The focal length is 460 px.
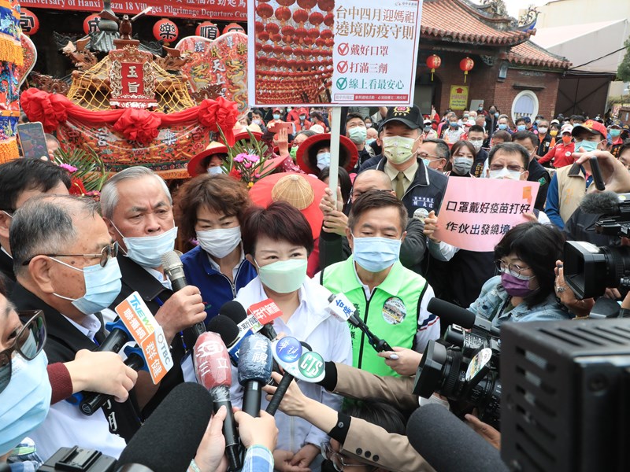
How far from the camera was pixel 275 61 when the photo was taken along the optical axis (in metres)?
2.65

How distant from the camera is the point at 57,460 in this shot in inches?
33.1

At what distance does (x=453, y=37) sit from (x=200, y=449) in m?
18.2

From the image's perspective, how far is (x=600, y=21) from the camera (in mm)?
32717

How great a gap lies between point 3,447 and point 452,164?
4687mm

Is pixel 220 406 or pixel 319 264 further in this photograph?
pixel 319 264

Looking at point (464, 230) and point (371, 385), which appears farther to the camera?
point (464, 230)

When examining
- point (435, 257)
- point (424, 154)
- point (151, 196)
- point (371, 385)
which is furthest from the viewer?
point (424, 154)

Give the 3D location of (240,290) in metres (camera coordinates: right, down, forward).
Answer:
(-0.33, 0.24, 2.03)

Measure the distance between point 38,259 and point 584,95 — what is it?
27.4 meters

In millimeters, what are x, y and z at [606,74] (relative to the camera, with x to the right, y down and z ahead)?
(14673, -8142, 23047)

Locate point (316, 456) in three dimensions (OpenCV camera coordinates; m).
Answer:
(0.00, 0.88, 1.81)

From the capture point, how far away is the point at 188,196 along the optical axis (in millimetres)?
2395

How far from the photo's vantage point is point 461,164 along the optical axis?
4774mm

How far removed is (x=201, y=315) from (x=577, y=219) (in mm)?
2572

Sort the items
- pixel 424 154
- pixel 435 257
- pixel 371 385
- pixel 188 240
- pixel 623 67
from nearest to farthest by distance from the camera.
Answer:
pixel 371 385, pixel 188 240, pixel 435 257, pixel 424 154, pixel 623 67

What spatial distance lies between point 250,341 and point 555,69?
918 inches

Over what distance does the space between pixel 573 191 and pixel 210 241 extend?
3.24 meters

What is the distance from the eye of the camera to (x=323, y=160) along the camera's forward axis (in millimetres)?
4540

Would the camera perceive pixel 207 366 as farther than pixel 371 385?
No

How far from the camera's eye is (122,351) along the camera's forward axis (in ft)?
4.62

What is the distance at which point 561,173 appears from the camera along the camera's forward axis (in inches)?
162

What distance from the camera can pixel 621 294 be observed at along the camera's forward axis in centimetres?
183
